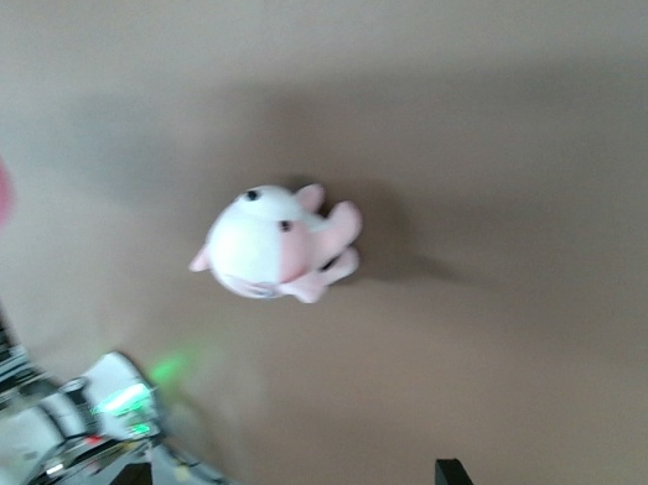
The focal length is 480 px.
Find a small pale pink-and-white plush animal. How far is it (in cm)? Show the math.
Position in the image: (279, 243)
Endpoints: (272, 297), (281, 187)
Apparent size = √((281 - 272)² + (297 - 187)²) = 110 px
Real size ≈ 10.7 cm
Distance from the camera = focal length · real size / apparent size = 480 · 10.7 / 110 = 46.7 cm
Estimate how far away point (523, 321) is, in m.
0.492
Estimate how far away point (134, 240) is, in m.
0.849
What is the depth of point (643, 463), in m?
0.483
